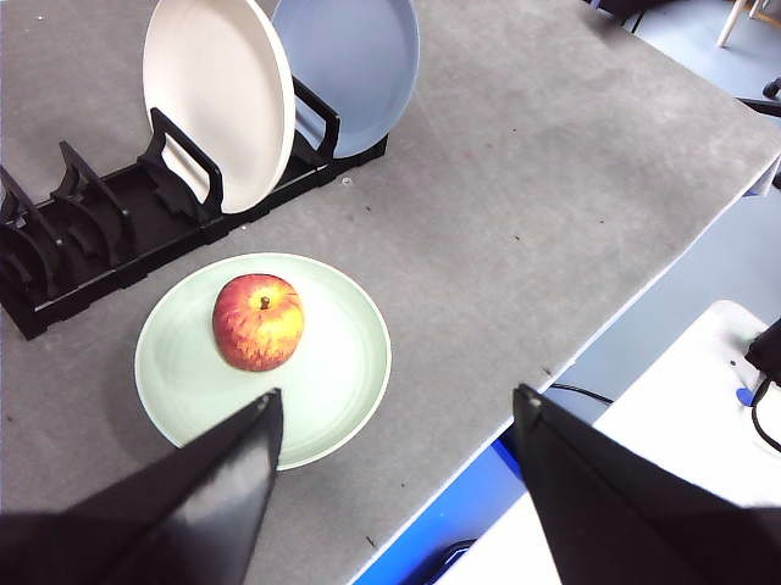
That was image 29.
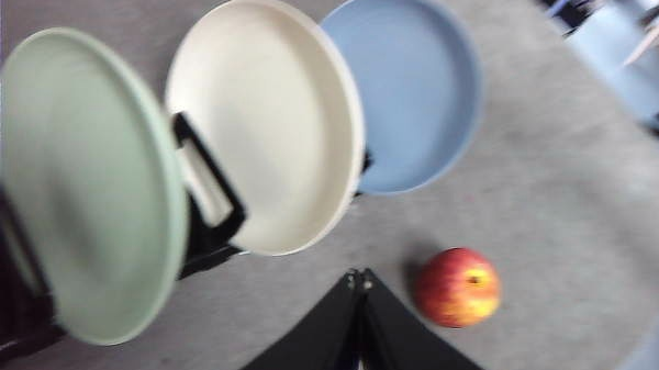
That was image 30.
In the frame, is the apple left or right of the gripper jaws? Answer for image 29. left
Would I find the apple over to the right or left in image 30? right
